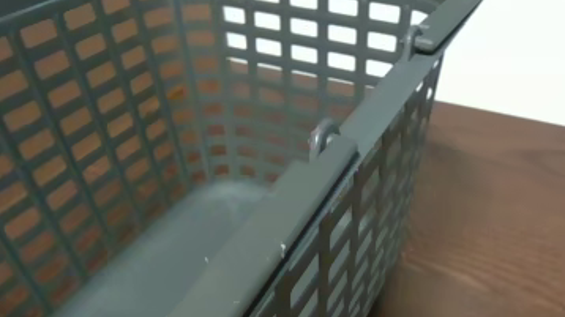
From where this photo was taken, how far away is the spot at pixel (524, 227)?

Looks like 51.3 centimeters.

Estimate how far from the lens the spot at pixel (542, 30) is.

It's about 63.0 centimeters away.

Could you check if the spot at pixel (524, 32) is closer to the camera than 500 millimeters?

no

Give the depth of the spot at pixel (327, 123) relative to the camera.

The depth is 15.7 centimeters.

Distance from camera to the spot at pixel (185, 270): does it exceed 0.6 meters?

no

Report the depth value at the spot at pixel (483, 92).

The camera is 71.0 centimeters from the spot at pixel (483, 92).

